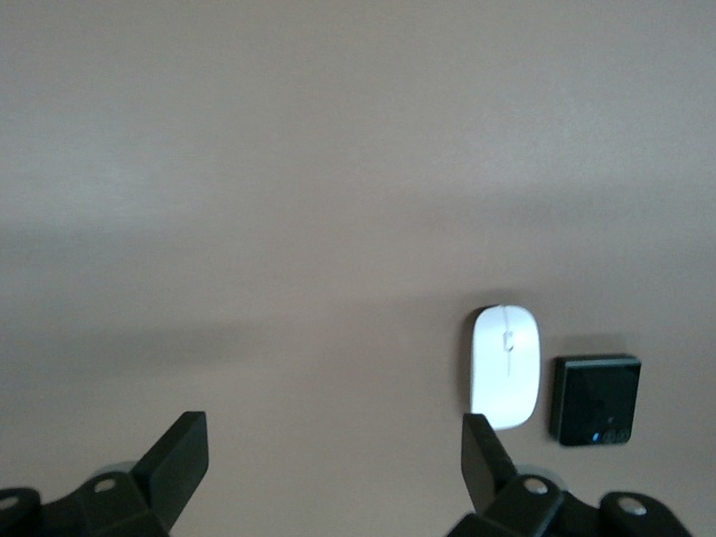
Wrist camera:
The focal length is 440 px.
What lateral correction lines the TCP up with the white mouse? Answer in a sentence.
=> The side-to-side move that centers the gripper on the white mouse is 5.1 inches to the right.
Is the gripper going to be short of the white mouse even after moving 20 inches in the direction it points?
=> No
